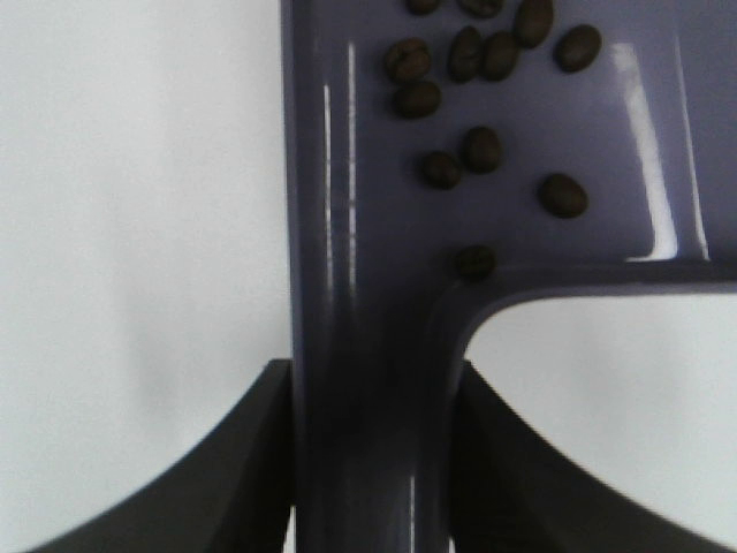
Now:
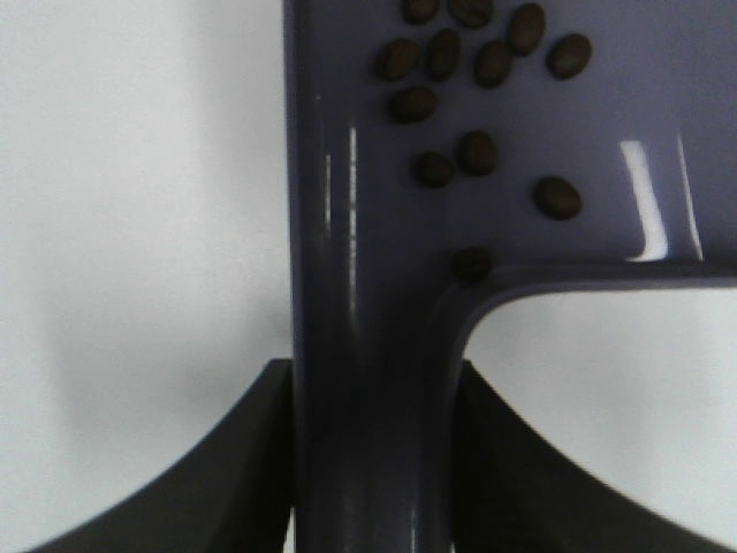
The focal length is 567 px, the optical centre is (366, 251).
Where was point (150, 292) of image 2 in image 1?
[240, 265]
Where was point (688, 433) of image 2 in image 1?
[700, 385]
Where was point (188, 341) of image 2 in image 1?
[271, 306]
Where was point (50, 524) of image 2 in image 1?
[157, 460]
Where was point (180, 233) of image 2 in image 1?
[264, 216]
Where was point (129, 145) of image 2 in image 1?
[223, 144]
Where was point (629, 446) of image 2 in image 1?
[648, 396]
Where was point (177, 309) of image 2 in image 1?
[262, 279]
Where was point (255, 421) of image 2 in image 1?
on the gripper
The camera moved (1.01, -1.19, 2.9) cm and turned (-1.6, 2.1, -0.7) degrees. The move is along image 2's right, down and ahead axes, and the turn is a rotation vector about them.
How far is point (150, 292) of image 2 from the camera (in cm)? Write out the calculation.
Same point in image 1: (240, 265)
Lens distortion: small
With the camera's turn undone = (240, 265) rotated by (1.6, -2.1, 0.7) degrees = (218, 248)
Parallax in x = 218 − 150 = 68 px
Pixels from centre = 218 − 366 = -148 px
Depth = (focal length × move right − pixels from centre × move ahead) ÷ parallax = (567 × 1.01 − (-148) × 2.9) ÷ 68 = (572.67 − (-429.2)) ÷ 68 = 1001.87 ÷ 68 = 14.7 cm
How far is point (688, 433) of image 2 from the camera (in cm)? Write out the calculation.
Same point in image 1: (700, 385)
Lens distortion: small
With the camera's turn undone = (700, 385) rotated by (1.6, -2.1, 0.7) degrees = (669, 370)
Parallax in y = 370 − 433 = -63 px
Pixels from centre = 370 − 251 = 119 px
Depth = (focal length × move down − pixels from centre × move ahead) ÷ parallax = (567 × (-1.19) − 119 × 2.9) ÷ (-63) = (-674.73 − 345.1) ÷ (-63) = -1019.83 ÷ (-63) = 16.2 cm
